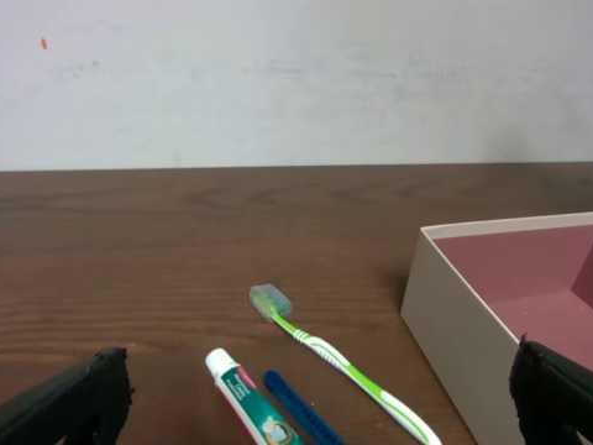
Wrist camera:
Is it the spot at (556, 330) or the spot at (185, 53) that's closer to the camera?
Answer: The spot at (556, 330).
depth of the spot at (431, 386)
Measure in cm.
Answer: 28.9cm.
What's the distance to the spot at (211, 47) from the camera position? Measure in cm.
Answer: 52.9cm.
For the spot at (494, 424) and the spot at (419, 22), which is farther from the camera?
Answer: The spot at (419, 22).
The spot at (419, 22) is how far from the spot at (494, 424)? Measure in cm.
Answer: 50.7cm.
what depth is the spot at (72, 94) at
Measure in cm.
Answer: 53.7cm.
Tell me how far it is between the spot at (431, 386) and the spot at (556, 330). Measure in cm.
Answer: 13.9cm.
